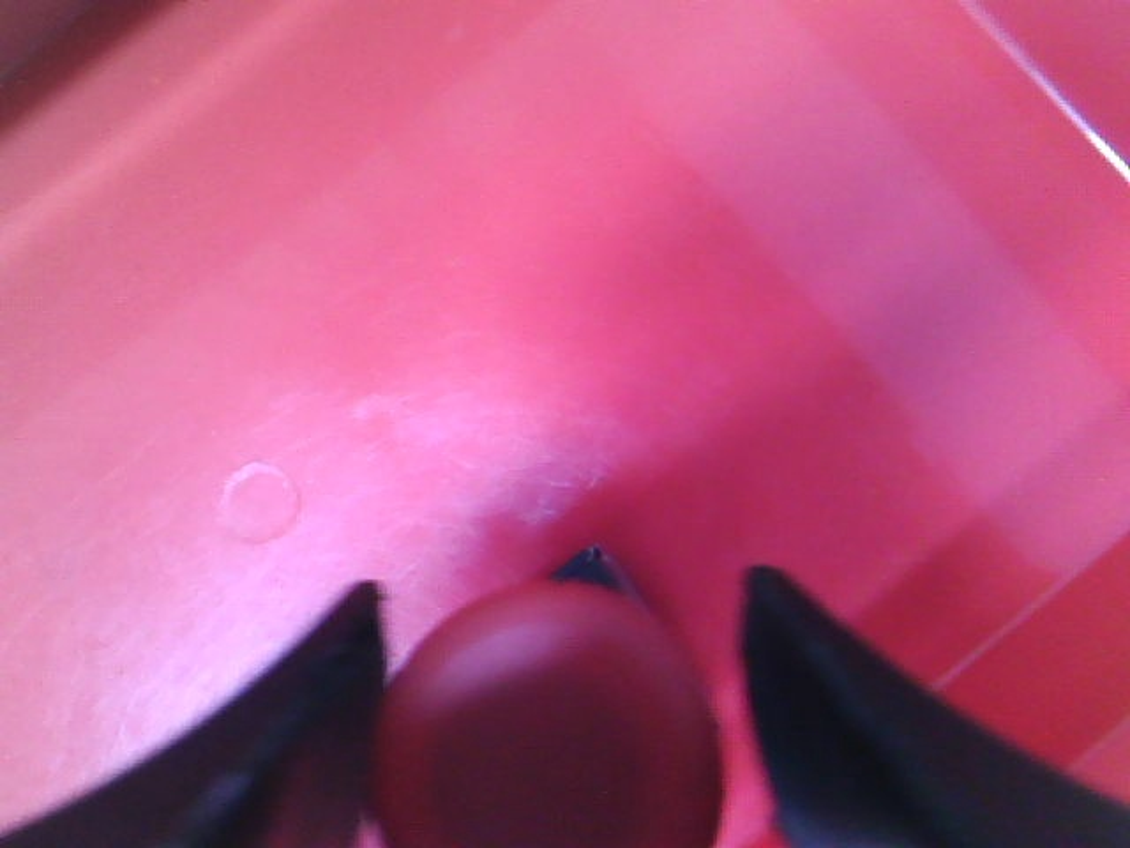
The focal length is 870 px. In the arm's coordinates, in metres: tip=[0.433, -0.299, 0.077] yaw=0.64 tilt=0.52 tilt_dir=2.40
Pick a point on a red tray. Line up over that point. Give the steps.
Red tray: pixel (532, 267)
Where the gripper would land: (581, 642)
Error right in the image ~ -0.014 m
Error up in the image ~ 0.068 m
Image right, in the arm's axes = (cos(yaw), sin(yaw)) = (cos(0.64), sin(0.64)) = (0.802, 0.597)
Image up, in the arm's axes = (-sin(yaw), cos(yaw)) = (-0.597, 0.802)
Move = error right * image right + error up * image up = -0.014 * (0.802, 0.597) + 0.068 * (-0.597, 0.802) = (-0.052, 0.046) m
Target = tip + move = (0.433, -0.299) + (-0.052, 0.046) = (0.381, -0.253) m
Distance to move = sqrt((-0.052)**2 + 0.046**2) = 0.069 m
Lined up before moving (within 0.02 m)? 0.069 >= 0.02, so no
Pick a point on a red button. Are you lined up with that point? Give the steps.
Red button: pixel (546, 725)
Where the gripper would land: (581, 642)
Error right in the image ~ -0.001 m
Error up in the image ~ -0.005 m
Image right, in the arm's axes = (cos(yaw), sin(yaw)) = (cos(0.64), sin(0.64)) = (0.802, 0.597)
Image up, in the arm's axes = (-sin(yaw), cos(yaw)) = (-0.597, 0.802)
Move = error right * image right + error up * image up = -0.001 * (0.802, 0.597) + (-0.005) * (-0.597, 0.802) = (0.002, -0.005) m
Target = tip + move = (0.433, -0.299) + (0.002, -0.005) = (0.435, -0.304) m
Distance to move = sqrt(0.002**2 + (-0.005)**2) = 0.005 m
Lined up (within 0.02 m)? 0.005 < 0.02, so yes
